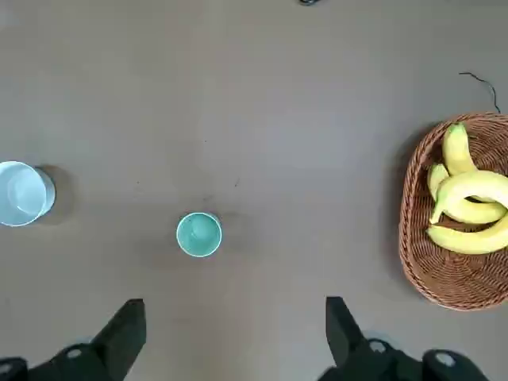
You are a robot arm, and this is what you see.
Input: Looking at this frame, should the TCP go left to align with the cup?
Output: yes
Input: What is the distance between the camera and the cup? Roughly is fine. Tell me briefly.
Output: 58 cm, roughly.
